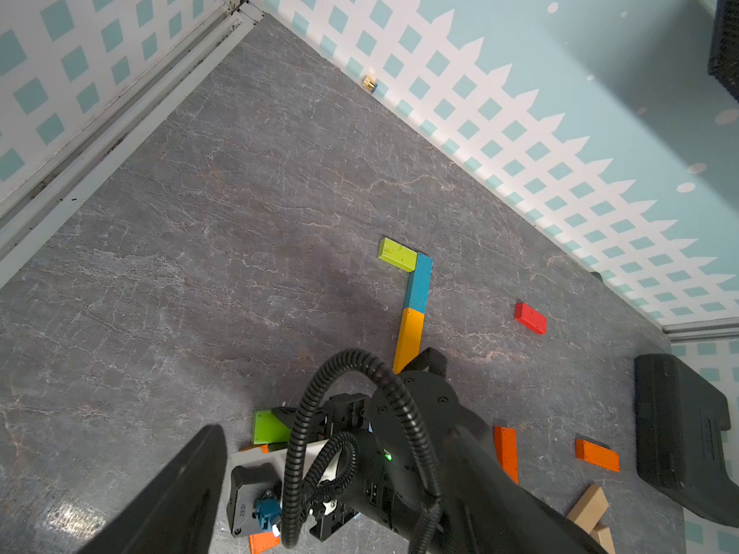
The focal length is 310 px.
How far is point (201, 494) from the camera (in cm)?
8.4
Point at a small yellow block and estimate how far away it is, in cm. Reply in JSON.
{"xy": [397, 255], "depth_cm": 47.4}
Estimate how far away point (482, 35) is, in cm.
46.8
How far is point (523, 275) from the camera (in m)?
0.59
